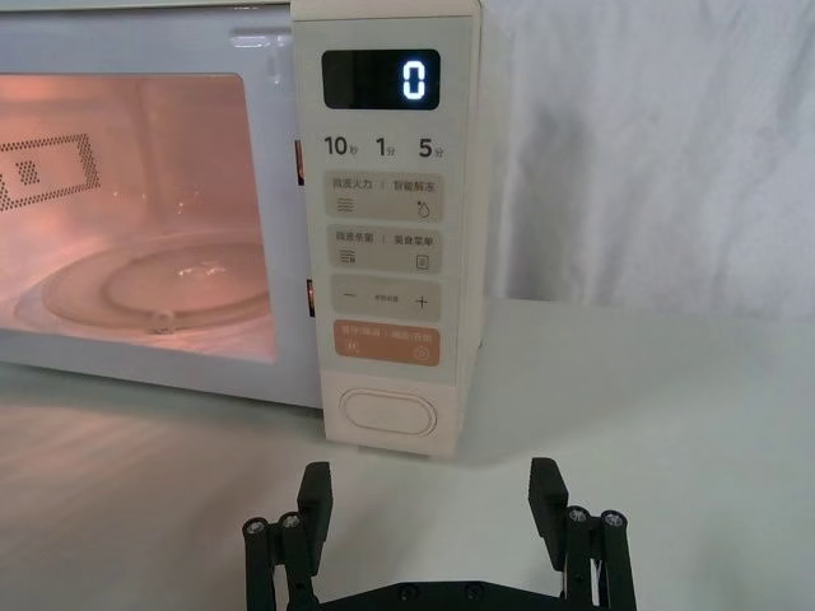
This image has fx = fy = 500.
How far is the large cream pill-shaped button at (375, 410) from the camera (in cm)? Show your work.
Physical span ≈ 5.6 cm
Edge pixels: (341, 405), (435, 419)
Span in the image = √((435 − 341)² + (419 − 405)²) = 95 px
Distance = focal length × physical span / span in the image = 500 × 5.6 / 95 = 29.5 cm
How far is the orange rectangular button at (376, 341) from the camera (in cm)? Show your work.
Physical span ≈ 5.7 cm
Edge pixels: (335, 338), (439, 348)
Span in the image = √((439 − 335)² + (348 − 338)²) = 104 px
Distance = focal length × physical span / span in the image = 500 × 5.7 / 104 = 27.4 cm
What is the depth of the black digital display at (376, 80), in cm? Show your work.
Physical span ≈ 5.1 cm
Edge pixels: (324, 80), (439, 80)
Span in the image = 439 − 324 = 115 px
Distance = focal length × physical span / span in the image = 500 × 5.1 / 115 = 22.2 cm
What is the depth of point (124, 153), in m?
0.538
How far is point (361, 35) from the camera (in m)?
0.209
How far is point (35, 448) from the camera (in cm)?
31.9
